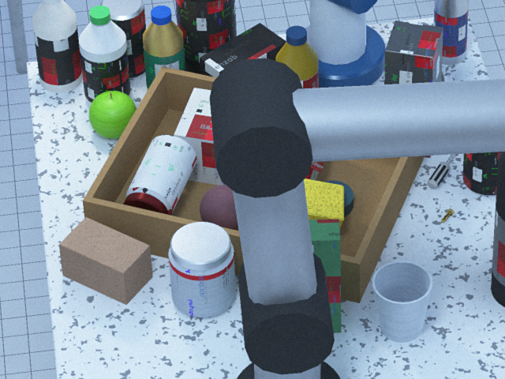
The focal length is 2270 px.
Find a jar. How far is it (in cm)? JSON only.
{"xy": [162, 175], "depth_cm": 313.3}
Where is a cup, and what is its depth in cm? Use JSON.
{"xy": [402, 299], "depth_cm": 303.8}
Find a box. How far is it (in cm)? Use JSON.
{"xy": [106, 260], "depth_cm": 305.6}
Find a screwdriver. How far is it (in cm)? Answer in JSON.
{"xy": [439, 174], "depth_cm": 322.6}
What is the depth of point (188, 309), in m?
3.05
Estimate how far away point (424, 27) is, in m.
3.19
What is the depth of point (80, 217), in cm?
320.9
